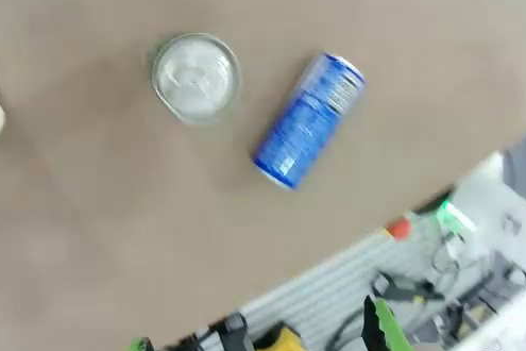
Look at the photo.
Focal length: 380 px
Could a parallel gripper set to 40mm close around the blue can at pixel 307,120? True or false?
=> false
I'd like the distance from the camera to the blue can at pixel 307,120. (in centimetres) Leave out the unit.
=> 34.7
